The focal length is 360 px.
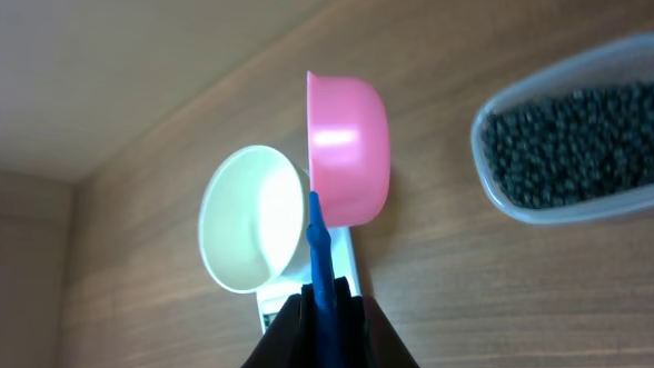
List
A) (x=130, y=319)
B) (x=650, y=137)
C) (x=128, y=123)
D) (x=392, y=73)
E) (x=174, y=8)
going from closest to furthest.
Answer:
(x=650, y=137) < (x=392, y=73) < (x=174, y=8) < (x=130, y=319) < (x=128, y=123)

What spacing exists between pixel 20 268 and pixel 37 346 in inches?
7.20

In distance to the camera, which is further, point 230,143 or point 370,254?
point 230,143

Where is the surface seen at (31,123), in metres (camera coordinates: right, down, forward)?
(-0.591, -0.120, 0.723)

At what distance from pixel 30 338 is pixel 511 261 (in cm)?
102.2

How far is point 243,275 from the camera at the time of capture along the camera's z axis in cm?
43.8

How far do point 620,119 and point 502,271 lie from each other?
0.532ft

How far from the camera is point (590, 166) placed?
0.273m

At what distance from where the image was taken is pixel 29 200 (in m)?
0.891

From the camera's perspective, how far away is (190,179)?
672 mm

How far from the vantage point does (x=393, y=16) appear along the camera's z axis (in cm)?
47.5

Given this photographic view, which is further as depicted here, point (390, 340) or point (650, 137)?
point (650, 137)

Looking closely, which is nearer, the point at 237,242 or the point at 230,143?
the point at 237,242

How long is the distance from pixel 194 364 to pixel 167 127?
1.519 ft

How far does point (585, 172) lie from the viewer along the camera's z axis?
0.272 m

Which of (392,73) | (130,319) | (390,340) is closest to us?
(390,340)

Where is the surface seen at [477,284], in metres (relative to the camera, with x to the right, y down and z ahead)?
(0.148, 0.098, 0.351)

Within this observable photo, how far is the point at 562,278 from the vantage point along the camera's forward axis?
31.2cm

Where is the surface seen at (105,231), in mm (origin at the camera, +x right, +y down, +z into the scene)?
(-511, 110, 835)

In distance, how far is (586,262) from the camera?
0.304 meters

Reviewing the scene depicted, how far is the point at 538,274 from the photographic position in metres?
0.323

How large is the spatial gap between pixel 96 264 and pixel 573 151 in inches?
36.70

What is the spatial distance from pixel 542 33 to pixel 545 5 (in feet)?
0.106
